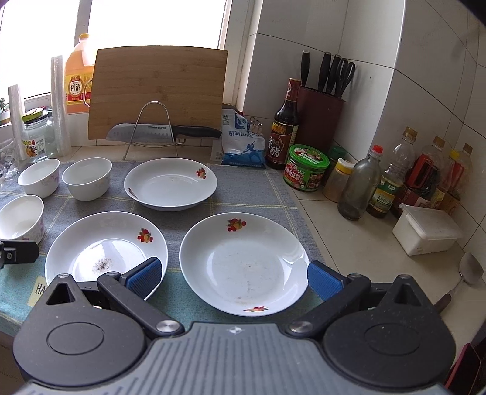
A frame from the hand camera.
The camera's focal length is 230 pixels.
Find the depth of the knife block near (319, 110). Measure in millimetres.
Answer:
519 millimetres
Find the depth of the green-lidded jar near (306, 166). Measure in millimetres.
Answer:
497 millimetres
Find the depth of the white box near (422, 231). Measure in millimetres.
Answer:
371 millimetres
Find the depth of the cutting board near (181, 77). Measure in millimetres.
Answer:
479 millimetres
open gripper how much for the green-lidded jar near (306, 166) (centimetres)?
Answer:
9 centimetres
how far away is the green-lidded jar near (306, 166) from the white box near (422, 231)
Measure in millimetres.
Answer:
315 millimetres
